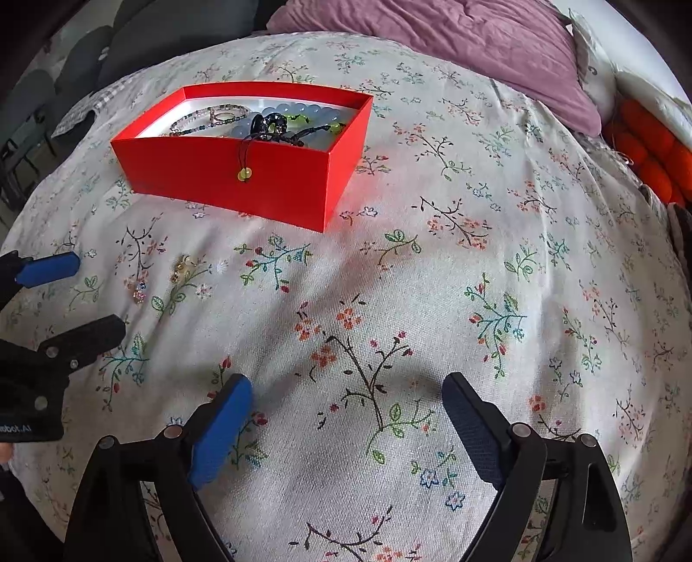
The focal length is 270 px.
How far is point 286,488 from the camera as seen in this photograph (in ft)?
0.292

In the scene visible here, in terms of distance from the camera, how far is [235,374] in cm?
10.5

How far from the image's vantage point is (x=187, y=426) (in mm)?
69

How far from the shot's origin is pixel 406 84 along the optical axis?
238 mm

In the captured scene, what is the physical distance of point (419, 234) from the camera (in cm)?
15.3

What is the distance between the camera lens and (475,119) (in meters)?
0.229

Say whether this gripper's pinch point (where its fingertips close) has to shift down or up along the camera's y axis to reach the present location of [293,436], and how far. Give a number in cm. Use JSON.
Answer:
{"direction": "down", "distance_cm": 1.9}

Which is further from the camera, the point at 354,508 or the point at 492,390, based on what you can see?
the point at 492,390

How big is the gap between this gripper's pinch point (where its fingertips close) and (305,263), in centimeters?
6.3

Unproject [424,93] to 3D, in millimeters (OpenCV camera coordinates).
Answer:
(93, -253, 235)

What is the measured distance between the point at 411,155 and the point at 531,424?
0.686 feet

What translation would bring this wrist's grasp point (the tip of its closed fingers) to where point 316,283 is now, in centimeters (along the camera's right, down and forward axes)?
(-1.7, -4.7, 0.3)

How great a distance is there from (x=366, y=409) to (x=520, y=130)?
1.162ft

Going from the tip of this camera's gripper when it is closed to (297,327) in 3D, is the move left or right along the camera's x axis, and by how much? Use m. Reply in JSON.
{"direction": "left", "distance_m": 0.024}

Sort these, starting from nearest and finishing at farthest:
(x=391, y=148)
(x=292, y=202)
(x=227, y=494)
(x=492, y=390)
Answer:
(x=227, y=494), (x=492, y=390), (x=292, y=202), (x=391, y=148)

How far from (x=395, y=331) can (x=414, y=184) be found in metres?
0.116

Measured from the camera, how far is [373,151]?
19.2 cm

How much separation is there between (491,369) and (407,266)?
7.1 centimetres

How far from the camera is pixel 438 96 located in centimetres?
23.5

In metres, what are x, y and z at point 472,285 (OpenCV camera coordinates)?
(0.070, -0.010, 0.138)

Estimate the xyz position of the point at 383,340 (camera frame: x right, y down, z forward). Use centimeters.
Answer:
(1.7, 1.6, 12.1)

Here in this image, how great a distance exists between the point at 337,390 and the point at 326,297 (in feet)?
0.146

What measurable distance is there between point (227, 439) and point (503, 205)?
0.232 meters

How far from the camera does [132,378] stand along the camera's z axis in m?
0.105

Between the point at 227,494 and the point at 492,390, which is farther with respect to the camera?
the point at 492,390

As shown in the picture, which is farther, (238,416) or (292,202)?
(292,202)

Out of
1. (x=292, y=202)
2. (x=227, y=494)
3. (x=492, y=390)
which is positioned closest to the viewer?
(x=227, y=494)
